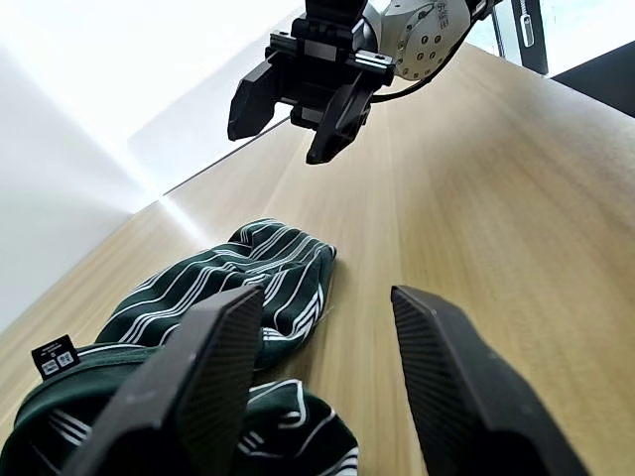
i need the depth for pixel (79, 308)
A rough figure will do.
17 inches
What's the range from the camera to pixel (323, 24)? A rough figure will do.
8 inches
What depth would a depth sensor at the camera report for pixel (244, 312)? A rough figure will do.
3 inches
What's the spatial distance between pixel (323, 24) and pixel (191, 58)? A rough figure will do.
26 inches
